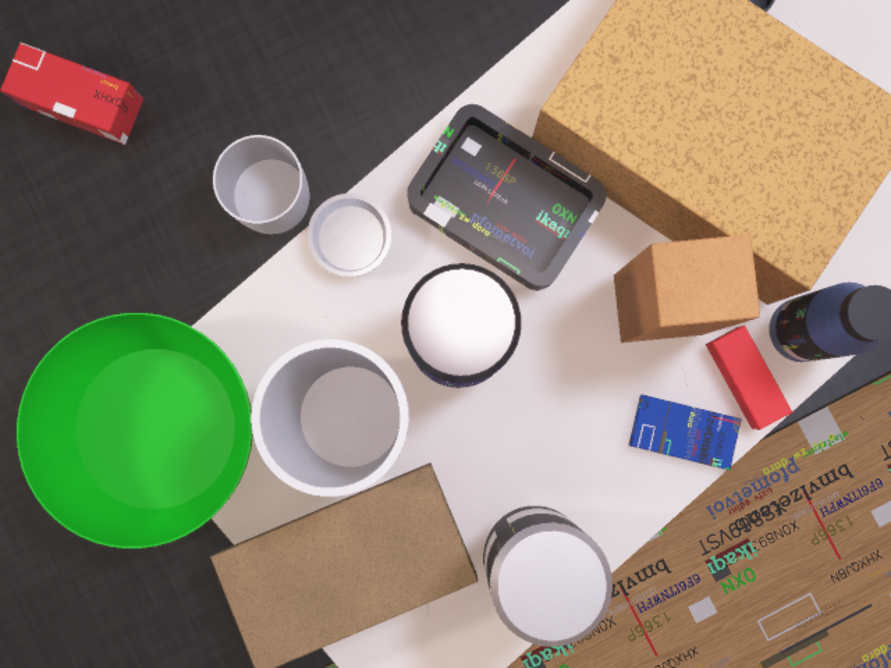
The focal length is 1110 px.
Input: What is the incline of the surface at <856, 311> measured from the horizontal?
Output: around 1°
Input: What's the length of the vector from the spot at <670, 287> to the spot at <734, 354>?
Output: around 13 centimetres
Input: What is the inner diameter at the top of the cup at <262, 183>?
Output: around 5 centimetres
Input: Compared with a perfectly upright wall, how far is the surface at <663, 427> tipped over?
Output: around 90°
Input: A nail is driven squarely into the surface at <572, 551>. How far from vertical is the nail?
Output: around 0°
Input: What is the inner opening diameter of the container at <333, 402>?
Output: around 7 centimetres
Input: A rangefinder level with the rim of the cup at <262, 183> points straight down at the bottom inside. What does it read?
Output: around 5 centimetres
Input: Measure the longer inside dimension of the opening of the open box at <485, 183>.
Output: around 9 centimetres
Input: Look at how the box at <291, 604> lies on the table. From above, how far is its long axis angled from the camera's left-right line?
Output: around 23°
